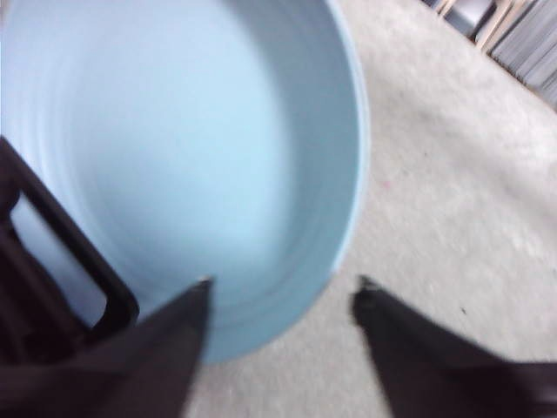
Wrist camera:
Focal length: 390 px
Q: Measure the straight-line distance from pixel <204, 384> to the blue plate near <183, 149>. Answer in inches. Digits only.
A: 5.3
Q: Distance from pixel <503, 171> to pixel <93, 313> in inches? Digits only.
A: 19.2
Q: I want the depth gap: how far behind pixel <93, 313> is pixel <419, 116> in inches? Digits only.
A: 12.8
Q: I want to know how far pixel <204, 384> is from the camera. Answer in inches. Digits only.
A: 9.1
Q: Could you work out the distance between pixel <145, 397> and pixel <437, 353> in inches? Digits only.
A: 2.5
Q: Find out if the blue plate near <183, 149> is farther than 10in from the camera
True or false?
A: False.
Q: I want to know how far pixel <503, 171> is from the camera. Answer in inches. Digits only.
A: 19.4
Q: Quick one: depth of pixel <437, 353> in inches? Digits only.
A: 3.3
